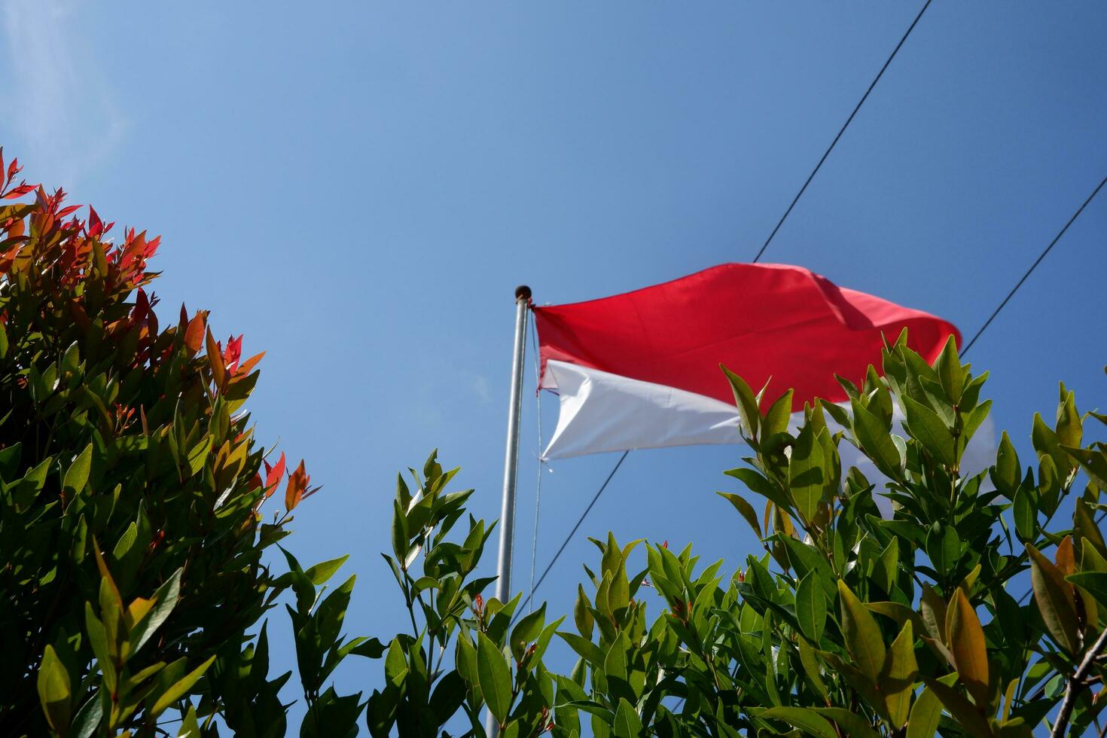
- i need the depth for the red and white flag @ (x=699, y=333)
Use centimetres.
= 377.3
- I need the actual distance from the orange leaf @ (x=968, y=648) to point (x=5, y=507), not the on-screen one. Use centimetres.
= 67.8
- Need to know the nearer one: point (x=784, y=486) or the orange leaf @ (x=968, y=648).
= orange leaf @ (x=968, y=648)
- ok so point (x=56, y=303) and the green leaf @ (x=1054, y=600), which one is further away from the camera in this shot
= point (x=56, y=303)
